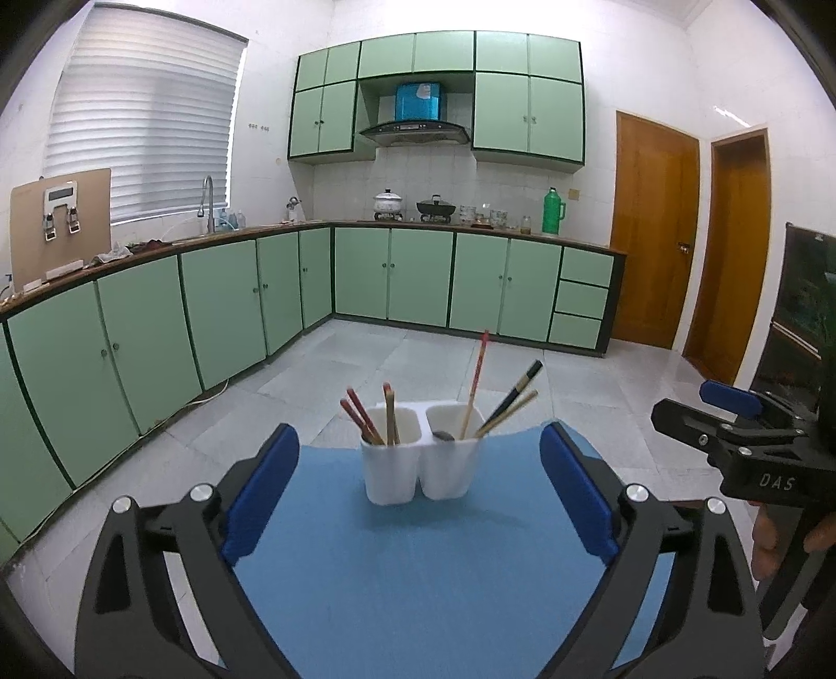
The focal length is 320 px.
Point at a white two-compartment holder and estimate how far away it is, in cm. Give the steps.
Position in the image: (442, 465)
Edges: (362, 456), (479, 447)
Span in pixels = √((479 - 362)² + (456 - 447)²) = 117 px
Physical span ≈ 13.3 cm
Distance = focal length · physical span / span in pixels = 320 · 13.3 / 117 = 36.4 cm
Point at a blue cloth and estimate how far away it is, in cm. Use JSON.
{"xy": [477, 585], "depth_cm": 27.6}
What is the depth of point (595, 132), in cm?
191.8
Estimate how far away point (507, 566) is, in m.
0.298
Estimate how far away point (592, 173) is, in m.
2.072
